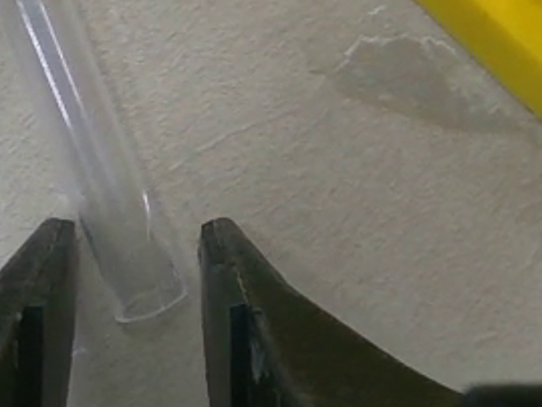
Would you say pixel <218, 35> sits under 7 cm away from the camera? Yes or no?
no
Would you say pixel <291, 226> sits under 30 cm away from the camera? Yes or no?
yes
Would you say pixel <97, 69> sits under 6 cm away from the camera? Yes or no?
no
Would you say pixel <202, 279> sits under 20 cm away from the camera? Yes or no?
yes
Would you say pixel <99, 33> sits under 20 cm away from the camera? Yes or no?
yes
